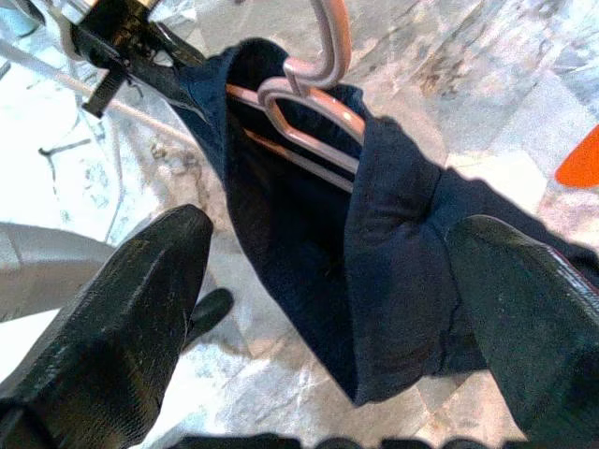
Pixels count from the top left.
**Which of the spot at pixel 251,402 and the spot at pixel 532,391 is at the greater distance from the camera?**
the spot at pixel 251,402

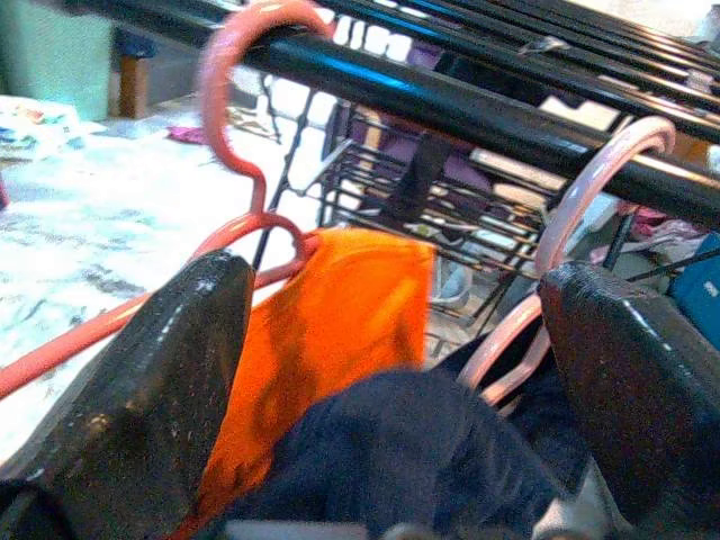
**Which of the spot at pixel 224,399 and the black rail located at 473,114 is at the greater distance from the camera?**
the black rail located at 473,114

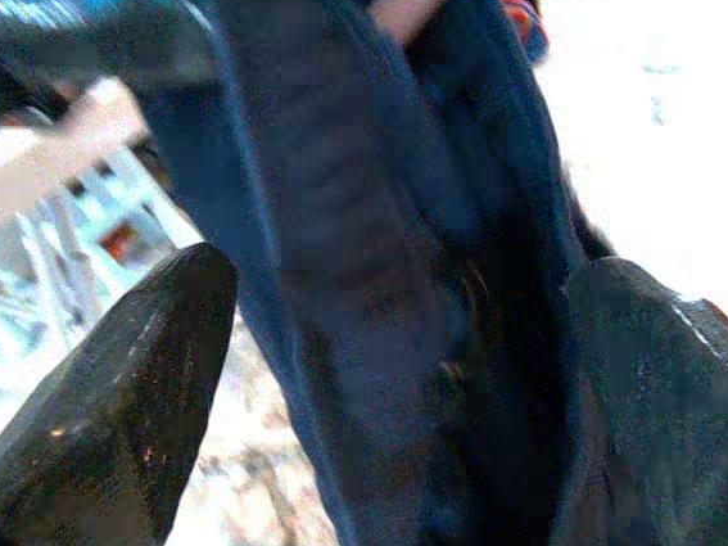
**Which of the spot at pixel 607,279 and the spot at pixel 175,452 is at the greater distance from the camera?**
the spot at pixel 607,279

